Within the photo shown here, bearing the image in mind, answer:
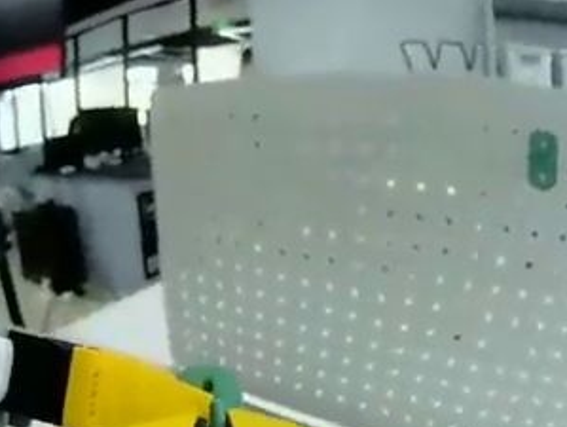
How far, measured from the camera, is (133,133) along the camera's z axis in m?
2.941

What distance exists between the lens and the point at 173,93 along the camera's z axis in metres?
0.412

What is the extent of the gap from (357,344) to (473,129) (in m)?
0.225

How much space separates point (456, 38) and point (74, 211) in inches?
112.82

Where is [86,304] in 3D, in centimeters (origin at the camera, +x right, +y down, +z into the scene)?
(-124.3, 58.7, 229.8)

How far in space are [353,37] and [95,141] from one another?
6.749ft

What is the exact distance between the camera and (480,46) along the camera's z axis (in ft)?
7.530

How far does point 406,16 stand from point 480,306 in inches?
105.97

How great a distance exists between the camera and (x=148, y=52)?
13.517ft

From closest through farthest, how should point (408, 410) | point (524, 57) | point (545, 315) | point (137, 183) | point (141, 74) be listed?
1. point (545, 315)
2. point (408, 410)
3. point (524, 57)
4. point (137, 183)
5. point (141, 74)

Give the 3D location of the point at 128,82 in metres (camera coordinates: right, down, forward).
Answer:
(-1.790, -1.575, 4.328)

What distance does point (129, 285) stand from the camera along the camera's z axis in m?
2.413

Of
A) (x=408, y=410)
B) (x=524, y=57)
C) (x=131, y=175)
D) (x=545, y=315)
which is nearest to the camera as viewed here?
(x=545, y=315)

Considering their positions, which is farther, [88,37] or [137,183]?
[88,37]

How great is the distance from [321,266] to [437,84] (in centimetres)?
19.5

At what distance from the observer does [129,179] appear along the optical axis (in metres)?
2.278

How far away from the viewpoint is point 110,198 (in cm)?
233.4

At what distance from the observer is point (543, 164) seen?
0.267 metres

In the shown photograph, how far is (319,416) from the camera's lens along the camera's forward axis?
0.418m

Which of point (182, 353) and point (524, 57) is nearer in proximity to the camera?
point (182, 353)

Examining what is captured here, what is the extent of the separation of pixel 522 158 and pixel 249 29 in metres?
3.719

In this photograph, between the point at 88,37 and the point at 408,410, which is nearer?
the point at 408,410

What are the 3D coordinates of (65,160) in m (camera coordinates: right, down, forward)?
(-1.612, -0.413, 2.671)
